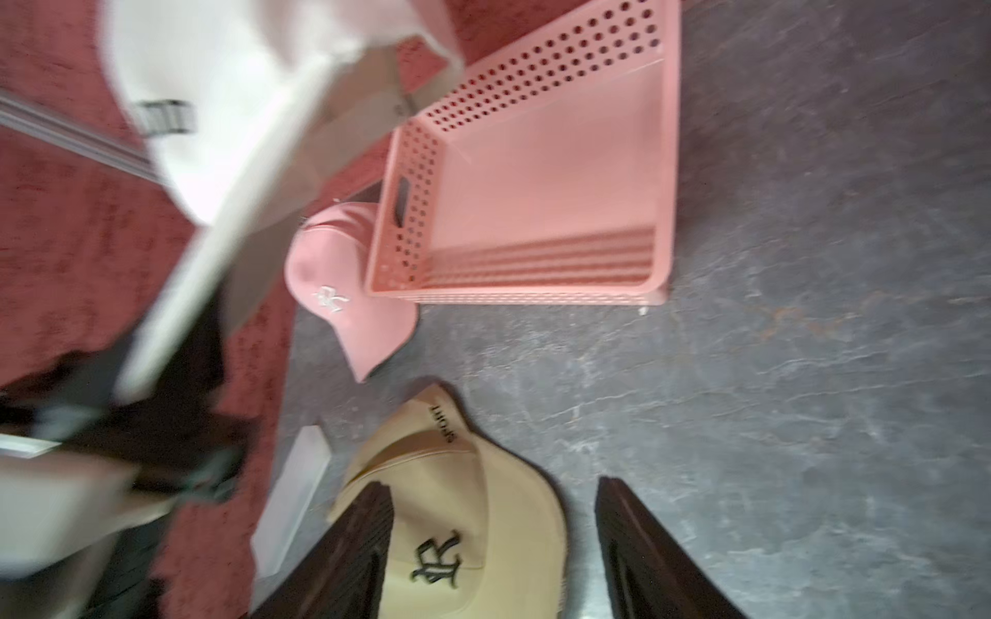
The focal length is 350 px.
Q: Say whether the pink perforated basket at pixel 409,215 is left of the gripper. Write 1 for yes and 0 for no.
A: 1
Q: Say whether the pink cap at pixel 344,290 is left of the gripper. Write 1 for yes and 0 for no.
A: 1
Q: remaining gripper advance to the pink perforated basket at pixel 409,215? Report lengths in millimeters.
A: Along where the gripper points, the separation between its tips and the pink perforated basket at pixel 409,215 is 406 mm.
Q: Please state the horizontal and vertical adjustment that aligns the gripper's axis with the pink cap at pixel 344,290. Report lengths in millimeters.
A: The alignment correction needed for the pink cap at pixel 344,290 in the gripper frame is 204 mm left and 112 mm down.
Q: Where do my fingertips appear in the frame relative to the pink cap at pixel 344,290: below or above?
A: The fingertips appear below the pink cap at pixel 344,290 in the frame.
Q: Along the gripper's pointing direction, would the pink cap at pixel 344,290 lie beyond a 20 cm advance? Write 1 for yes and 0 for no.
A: 1
